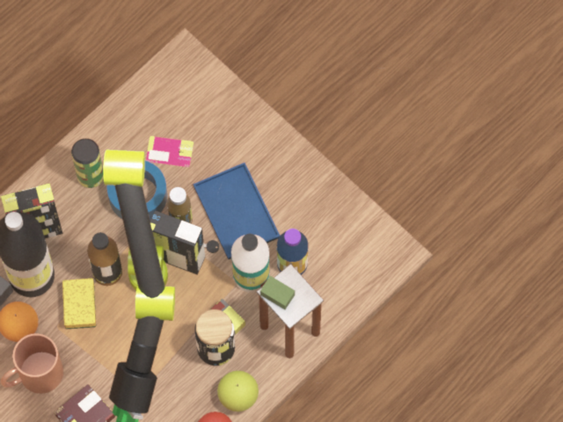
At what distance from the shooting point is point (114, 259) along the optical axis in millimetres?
4240

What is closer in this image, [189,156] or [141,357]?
[141,357]

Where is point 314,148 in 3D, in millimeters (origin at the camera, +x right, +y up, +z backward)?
(64, 123, -4447)

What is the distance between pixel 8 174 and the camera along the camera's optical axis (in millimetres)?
5366

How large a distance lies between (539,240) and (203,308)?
1.23 meters

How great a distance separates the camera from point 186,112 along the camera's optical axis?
176.10 inches

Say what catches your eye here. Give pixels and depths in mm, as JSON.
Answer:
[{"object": "mug", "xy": [35, 365], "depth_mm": 4291}, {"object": "box", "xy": [179, 242], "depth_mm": 4213}]

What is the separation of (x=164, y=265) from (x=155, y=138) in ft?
0.91

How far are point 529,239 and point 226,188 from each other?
113.0cm

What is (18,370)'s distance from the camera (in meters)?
4.17

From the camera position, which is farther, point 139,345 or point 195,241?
point 195,241

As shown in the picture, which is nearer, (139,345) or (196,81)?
(139,345)

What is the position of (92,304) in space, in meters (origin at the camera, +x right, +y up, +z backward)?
(-0.356, -0.177, -4.307)

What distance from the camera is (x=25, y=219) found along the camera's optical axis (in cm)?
410.4

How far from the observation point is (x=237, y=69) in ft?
17.91

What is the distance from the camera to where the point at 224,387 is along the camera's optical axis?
4.21 m

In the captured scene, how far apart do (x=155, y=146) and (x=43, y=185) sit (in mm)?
300

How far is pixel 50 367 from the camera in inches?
168.88
